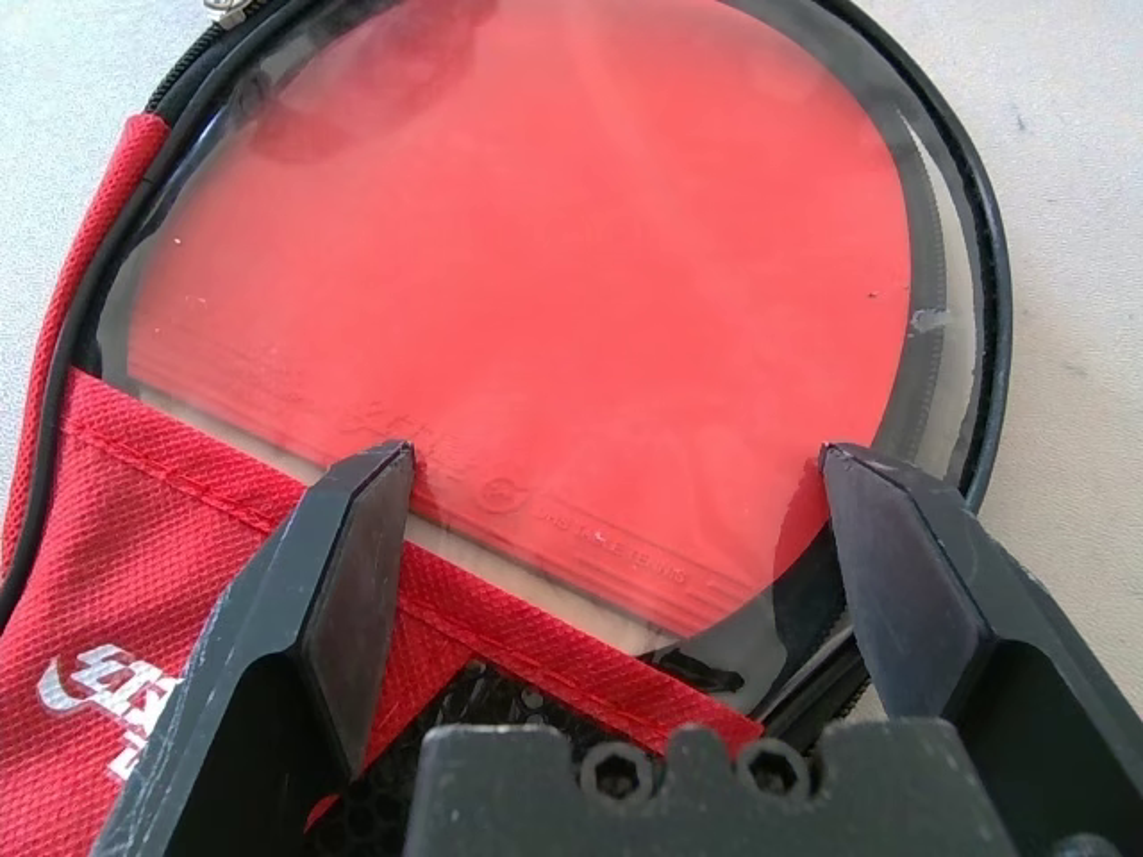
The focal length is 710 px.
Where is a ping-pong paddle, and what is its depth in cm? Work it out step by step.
Position in the image: (552, 286)
Endpoints: (268, 115), (884, 406)
Size in pixels = √((884 - 268)² + (406 - 115)²) = 681 px
Physical size ≈ 14.8 cm
Depth = focal length × physical size / size in pixels = 710 × 14.8 / 681 = 15.4 cm
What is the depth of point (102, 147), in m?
0.165
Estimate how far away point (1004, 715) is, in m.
0.076
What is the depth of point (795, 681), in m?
0.115
